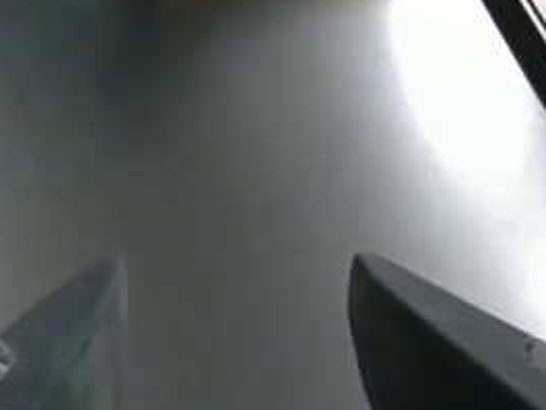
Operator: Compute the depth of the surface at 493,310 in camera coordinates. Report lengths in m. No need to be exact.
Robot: 0.43 m
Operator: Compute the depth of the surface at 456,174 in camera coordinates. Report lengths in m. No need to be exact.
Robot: 0.47 m
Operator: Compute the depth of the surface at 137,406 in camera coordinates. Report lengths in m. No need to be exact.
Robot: 0.32 m
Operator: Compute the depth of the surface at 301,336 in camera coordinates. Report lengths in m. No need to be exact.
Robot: 0.37 m
